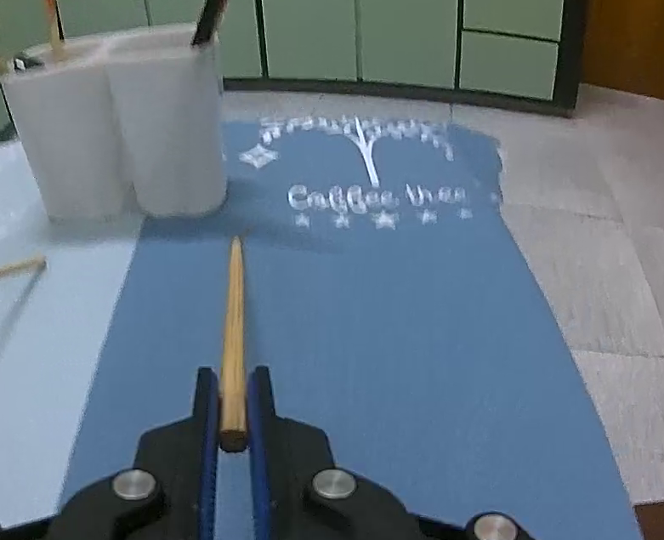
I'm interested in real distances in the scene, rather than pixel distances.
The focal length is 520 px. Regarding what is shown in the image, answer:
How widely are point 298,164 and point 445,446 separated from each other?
0.265m

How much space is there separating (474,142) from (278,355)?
0.329 meters

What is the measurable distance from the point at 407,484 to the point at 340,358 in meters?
0.077

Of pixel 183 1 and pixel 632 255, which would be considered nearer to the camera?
pixel 632 255

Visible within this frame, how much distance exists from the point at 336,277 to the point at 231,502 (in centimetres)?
15.0

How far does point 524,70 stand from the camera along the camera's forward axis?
5.624 feet

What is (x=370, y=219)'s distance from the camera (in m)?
0.356

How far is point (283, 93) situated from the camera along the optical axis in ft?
6.368

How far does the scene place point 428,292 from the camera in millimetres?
299

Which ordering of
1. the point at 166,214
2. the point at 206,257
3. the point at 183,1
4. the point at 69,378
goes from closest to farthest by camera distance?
the point at 69,378
the point at 206,257
the point at 166,214
the point at 183,1

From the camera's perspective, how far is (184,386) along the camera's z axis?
243 millimetres

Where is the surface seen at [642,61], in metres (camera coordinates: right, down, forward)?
(1.546, -0.955, 2.044)

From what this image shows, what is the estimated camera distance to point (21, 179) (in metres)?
0.404

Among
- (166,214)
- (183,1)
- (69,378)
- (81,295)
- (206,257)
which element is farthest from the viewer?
(183,1)

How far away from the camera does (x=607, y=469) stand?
0.683 ft

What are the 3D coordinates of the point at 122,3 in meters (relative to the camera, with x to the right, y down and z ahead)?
(-0.811, -1.090, 1.791)

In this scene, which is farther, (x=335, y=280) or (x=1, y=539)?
(x=335, y=280)

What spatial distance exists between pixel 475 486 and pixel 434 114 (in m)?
1.731

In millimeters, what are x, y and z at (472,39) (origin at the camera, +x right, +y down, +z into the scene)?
(529, -803, 1689)

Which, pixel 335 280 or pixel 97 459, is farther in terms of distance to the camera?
pixel 335 280

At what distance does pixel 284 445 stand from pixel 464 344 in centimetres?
19.4

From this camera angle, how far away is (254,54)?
73.94 inches

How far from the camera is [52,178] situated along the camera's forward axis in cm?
32.8
